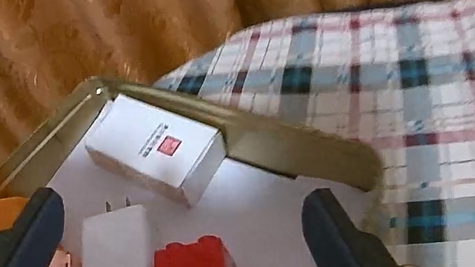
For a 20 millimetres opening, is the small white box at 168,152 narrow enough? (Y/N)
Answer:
N
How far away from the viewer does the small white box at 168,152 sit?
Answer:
About 213 millimetres
